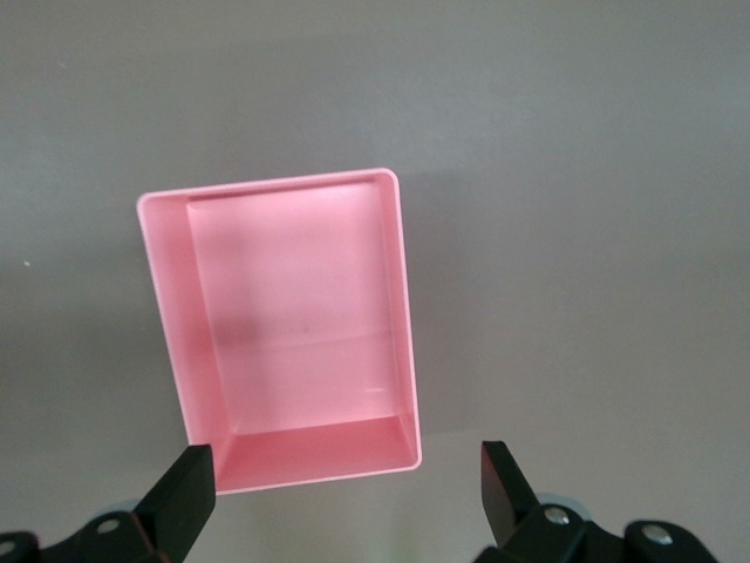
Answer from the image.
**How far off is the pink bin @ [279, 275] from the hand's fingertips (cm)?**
approximately 39.1 cm

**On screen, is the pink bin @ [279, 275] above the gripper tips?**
yes

